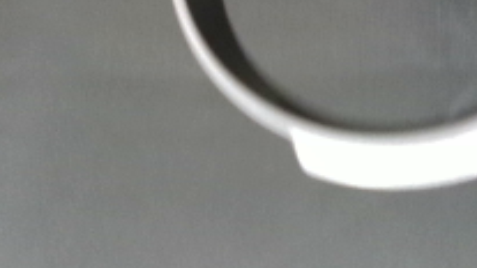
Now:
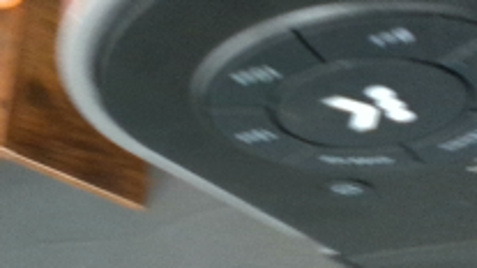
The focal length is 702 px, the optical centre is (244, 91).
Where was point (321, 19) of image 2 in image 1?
out of view
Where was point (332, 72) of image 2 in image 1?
out of view
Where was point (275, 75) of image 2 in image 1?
out of view
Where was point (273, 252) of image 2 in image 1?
out of view
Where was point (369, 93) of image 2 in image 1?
out of view
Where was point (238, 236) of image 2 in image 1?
out of view
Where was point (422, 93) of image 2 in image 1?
out of view
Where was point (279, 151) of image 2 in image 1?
out of view
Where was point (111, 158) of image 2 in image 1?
out of view
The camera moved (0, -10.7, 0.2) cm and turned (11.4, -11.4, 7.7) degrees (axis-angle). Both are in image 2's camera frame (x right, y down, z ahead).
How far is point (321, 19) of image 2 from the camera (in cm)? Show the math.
Same point in image 1: out of view, so can't triangulate
Depth ≈ 11.4 cm
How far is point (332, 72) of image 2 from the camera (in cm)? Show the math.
Same point in image 1: out of view, so can't triangulate
Depth ≈ 12.9 cm
